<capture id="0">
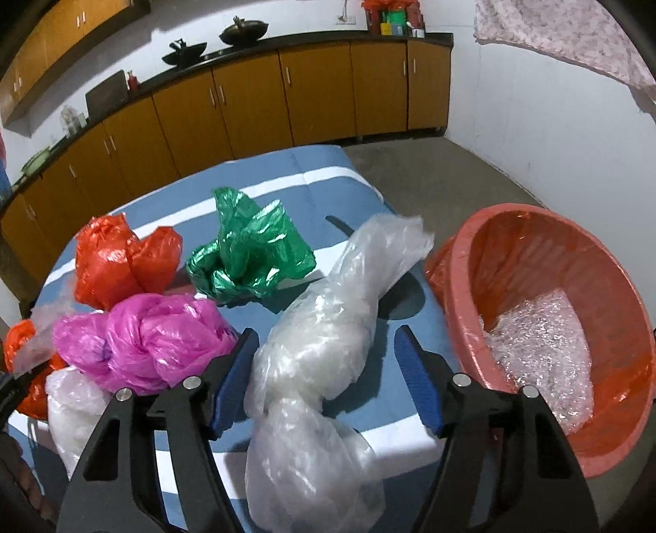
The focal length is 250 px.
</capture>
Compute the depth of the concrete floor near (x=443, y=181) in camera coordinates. 1172 mm
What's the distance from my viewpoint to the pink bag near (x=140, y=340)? 89 mm
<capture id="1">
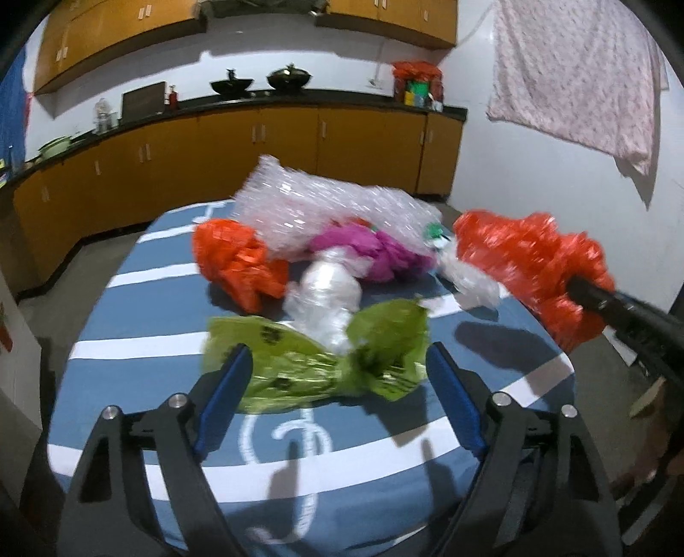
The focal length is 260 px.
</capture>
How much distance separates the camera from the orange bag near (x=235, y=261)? 228 mm
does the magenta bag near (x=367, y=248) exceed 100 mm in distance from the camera yep
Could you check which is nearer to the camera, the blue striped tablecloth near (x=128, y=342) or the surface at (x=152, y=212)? the blue striped tablecloth near (x=128, y=342)
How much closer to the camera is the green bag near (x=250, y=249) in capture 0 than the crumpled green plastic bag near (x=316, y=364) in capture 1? 40 mm
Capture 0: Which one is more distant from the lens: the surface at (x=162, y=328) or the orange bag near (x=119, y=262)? the orange bag near (x=119, y=262)
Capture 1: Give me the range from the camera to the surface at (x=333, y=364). 183 mm
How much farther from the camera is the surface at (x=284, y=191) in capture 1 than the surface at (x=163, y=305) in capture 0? 134 mm
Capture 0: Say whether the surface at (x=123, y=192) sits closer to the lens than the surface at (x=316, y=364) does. nope
